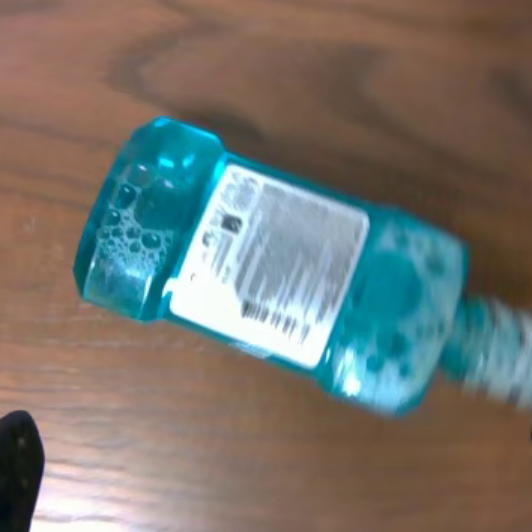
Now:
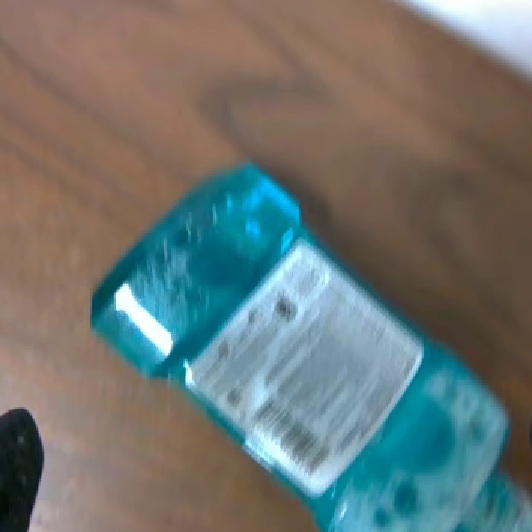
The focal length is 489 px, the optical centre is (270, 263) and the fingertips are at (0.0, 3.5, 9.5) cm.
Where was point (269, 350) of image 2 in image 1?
[229, 262]
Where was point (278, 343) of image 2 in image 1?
[234, 253]
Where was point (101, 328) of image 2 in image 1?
[89, 295]
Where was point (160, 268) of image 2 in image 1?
[114, 228]
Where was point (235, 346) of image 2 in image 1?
[200, 269]
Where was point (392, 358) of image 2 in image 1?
[340, 230]
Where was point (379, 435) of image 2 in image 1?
[349, 298]
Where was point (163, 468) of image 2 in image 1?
[194, 394]
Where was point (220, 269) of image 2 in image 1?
[163, 211]
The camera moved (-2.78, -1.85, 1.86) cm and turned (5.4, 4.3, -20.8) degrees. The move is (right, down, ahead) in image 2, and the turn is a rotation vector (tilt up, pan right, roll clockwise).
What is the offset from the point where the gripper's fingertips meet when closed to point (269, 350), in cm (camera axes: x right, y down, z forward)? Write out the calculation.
In image 1: (229, 262)
Lens distortion: small
Without the rotation = (229, 262) rotated by (-5.4, -4.3, 20.8) degrees = (187, 286)
Parallax in x = 187 − 269 = -82 px
Pixels from centre = 187 − 270 = -83 px
Depth = (focal length × move right − pixels from centre × move ahead) ÷ parallax = (489 × (-2.78) − (-83) × 1.86) ÷ (-82) = (-1359.42 − (-154.38)) ÷ (-82) = -1205.04 ÷ (-82) = 14.7 cm
Right of the camera = (x − centre x) × depth ÷ focal length = (269 − 270) × 14.7 ÷ 489 = 0.0 cm
Down from the camera = (y − centre y) × depth ÷ focal length = (350 − 263) × 14.7 ÷ 489 = 2.6 cm
Offset = (right, down, depth) − fingertips = (0.0, 2.6, 14.7) − (0.0, 3.5, 9.5) = (0.0, -0.9, 5.2) cm
Between the fingers? no
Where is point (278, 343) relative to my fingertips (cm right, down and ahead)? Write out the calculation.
In image 1: (234, 253)
Lens distortion: small
Without the rotation = (234, 253) rotated by (-5.4, -4.3, 20.8) degrees = (195, 279)
Parallax in x = 195 − 278 = -83 px
Pixels from centre = 195 − 270 = -75 px
Depth = (focal length × move right − pixels from centre × move ahead) ÷ parallax = (489 × (-2.78) − (-75) × 1.86) ÷ (-83) = (-1359.42 − (-139.5)) ÷ (-83) = -1219.92 ÷ (-83) = 14.7 cm
Right of the camera = (x − centre x) × depth ÷ focal length = (278 − 270) × 14.7 ÷ 489 = 0.2 cm
Down from the camera = (y − centre y) × depth ÷ focal length = (343 − 263) × 14.7 ÷ 489 = 2.4 cm
Offset = (right, down, depth) − fingertips = (0.2, 2.4, 14.7) − (0.0, 3.5, 9.5) = (0.2, -1.1, 5.2) cm
Between the fingers? no
